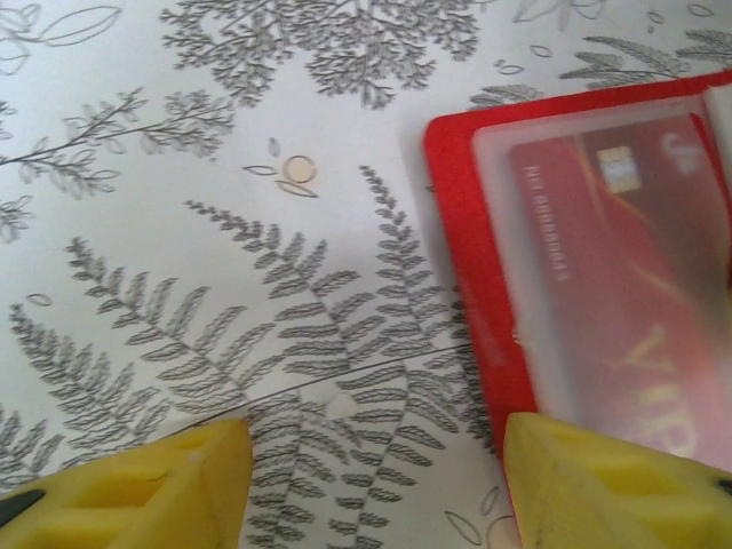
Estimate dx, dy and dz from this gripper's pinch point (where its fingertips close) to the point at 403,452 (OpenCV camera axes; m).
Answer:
(0.006, 0.007, 0.009)

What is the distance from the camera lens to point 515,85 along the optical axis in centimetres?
11.7

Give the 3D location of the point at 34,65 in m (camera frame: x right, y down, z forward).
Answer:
(-0.084, -0.053, 0.111)

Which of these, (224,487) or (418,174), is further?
(418,174)

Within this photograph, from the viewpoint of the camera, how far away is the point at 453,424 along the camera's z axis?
10.4 cm

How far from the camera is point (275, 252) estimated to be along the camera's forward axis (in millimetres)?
108

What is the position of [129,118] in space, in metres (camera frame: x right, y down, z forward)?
(-0.060, -0.039, 0.110)

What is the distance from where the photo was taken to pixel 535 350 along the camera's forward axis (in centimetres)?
10.3

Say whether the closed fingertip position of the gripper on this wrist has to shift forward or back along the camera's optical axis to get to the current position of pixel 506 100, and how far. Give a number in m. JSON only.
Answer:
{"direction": "forward", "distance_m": 0.022}

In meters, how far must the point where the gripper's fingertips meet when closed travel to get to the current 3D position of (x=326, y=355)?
0.023

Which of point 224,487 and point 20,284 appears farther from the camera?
point 20,284

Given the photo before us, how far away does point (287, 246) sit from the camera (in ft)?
0.354

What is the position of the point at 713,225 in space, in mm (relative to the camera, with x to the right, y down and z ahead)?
(83, -12, 106)

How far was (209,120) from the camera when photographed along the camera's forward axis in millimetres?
111

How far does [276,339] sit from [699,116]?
11.9 cm

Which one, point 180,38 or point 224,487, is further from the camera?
point 180,38

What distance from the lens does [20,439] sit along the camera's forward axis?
0.324ft

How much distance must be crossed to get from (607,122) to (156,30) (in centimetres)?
11.7

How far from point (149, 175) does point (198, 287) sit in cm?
3.1

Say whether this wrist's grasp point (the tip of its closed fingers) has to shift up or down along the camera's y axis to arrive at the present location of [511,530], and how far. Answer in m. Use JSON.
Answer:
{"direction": "down", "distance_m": 0.024}

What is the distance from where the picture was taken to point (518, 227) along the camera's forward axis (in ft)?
0.345

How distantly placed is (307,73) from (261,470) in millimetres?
98

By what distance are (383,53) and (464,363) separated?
82mm

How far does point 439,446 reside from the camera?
10.3 cm

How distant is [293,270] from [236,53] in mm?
59
